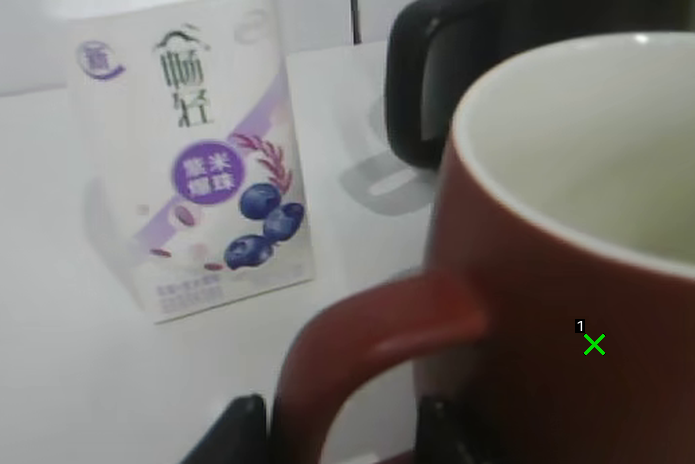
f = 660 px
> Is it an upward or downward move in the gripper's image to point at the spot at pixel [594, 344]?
up
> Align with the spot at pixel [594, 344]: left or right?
right
